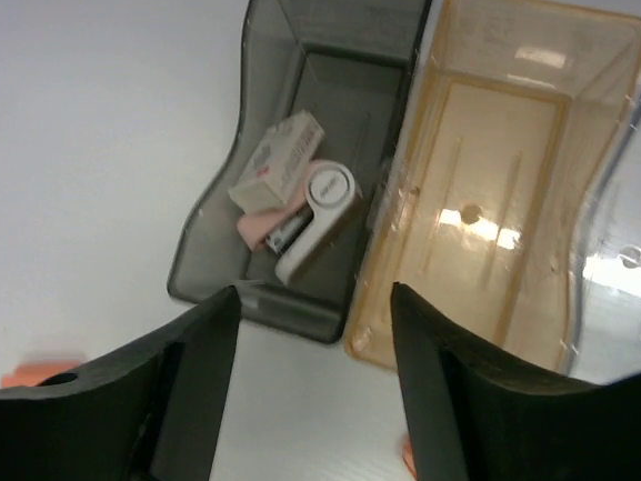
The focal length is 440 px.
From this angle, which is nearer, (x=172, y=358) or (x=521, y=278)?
(x=172, y=358)

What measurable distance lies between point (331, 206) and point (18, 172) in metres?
0.212

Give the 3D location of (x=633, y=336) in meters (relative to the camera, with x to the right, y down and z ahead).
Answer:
(0.156, 0.047, 0.212)

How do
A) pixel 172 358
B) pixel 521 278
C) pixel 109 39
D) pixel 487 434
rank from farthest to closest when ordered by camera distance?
pixel 109 39 > pixel 521 278 > pixel 172 358 > pixel 487 434

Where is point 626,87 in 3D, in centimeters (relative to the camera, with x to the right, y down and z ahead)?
(12.1, -6.0, 16.8)

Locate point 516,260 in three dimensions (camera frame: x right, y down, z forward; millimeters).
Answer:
(101, 10, 225)

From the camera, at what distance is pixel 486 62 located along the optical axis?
0.719 ft

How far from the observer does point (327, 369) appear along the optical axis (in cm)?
23.8

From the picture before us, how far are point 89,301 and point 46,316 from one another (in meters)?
0.030

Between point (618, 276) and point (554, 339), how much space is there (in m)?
0.080

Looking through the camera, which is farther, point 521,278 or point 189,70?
point 189,70

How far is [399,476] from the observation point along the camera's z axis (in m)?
0.226

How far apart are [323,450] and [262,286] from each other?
0.094 m

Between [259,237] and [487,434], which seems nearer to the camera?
[487,434]

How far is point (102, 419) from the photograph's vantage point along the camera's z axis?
0.201ft

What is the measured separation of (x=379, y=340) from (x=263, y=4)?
0.520 ft

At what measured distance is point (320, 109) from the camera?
0.250 m

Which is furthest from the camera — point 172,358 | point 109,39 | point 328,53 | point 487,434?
point 109,39

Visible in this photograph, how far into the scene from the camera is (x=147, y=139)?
0.269 meters

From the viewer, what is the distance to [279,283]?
0.248m

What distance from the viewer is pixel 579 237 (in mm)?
180

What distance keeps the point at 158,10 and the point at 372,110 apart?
0.153 m

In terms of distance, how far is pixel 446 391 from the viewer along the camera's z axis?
7.9 centimetres
